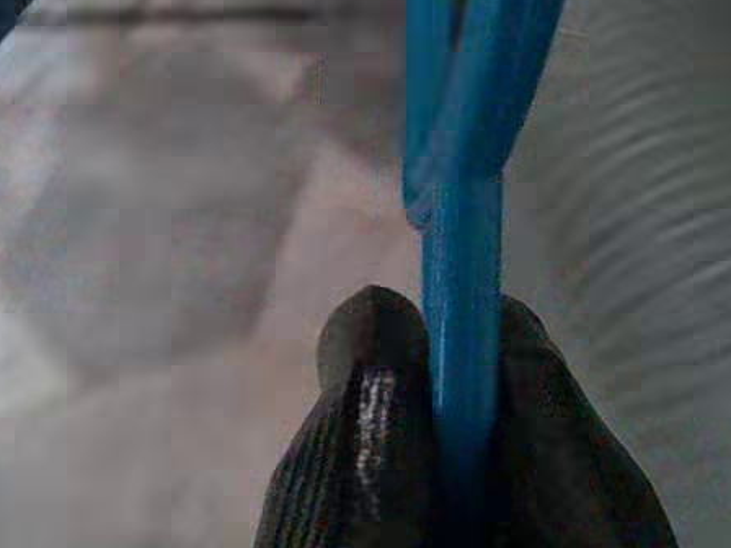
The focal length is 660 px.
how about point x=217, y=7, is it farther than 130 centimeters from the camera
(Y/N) N
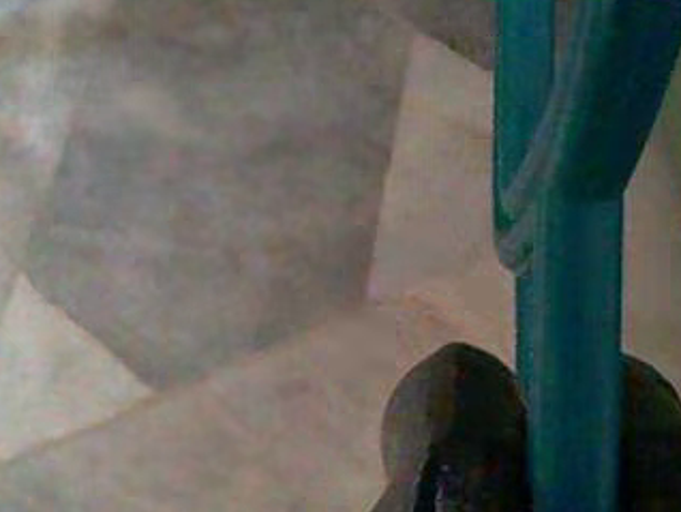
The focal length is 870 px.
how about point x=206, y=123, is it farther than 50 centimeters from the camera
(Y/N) Y
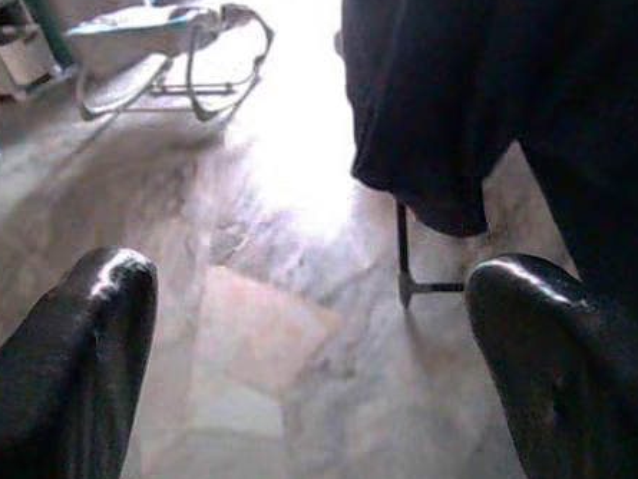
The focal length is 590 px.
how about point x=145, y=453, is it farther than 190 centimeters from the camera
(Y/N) N
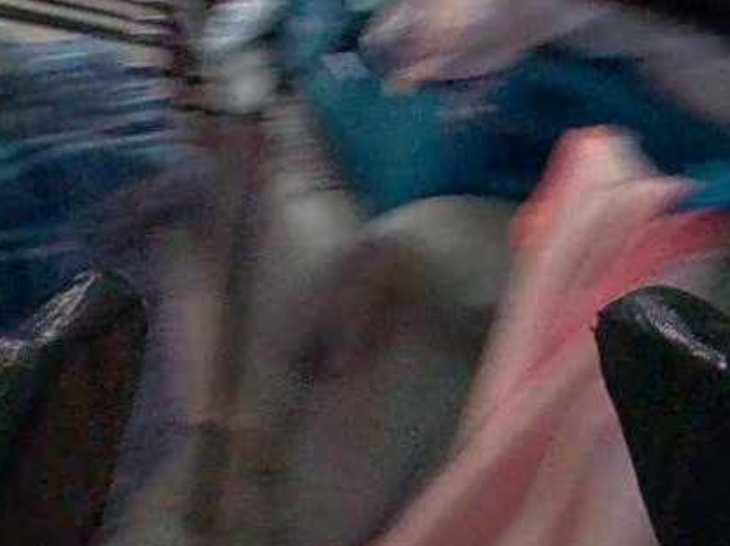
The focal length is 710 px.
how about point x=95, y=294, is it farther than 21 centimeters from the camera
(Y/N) N
